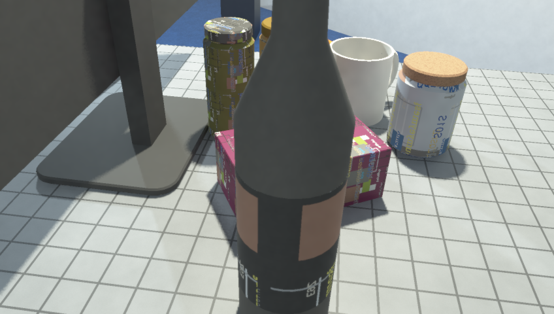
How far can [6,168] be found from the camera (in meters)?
0.352

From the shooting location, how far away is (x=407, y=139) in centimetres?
56.8

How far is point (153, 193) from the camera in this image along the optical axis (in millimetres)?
502

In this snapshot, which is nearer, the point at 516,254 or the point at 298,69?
the point at 298,69

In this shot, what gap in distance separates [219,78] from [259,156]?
30.0cm

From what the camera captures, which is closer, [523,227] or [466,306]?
[466,306]

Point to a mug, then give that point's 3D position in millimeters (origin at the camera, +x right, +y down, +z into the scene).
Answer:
[366, 74], at (117, -107, 596)

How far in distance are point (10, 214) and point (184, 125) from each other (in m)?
0.231

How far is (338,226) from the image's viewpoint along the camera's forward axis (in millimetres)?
314

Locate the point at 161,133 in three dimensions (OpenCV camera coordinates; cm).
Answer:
(-15.0, -3.0, 59.4)

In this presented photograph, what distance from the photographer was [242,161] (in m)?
0.278

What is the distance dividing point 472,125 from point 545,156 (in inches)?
4.01

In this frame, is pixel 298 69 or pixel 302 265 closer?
pixel 298 69

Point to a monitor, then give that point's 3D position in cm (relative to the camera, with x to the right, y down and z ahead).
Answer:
[72, 73], at (-19.2, -7.8, 42.7)

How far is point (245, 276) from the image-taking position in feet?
1.101

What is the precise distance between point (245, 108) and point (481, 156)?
1.415ft

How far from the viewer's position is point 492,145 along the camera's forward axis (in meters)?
0.611

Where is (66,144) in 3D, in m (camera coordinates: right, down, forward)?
(-0.262, -0.015, 0.566)

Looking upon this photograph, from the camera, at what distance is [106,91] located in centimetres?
71.1

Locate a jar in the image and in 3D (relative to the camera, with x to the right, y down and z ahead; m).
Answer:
(426, 103), at (0.176, -0.062, 0.533)
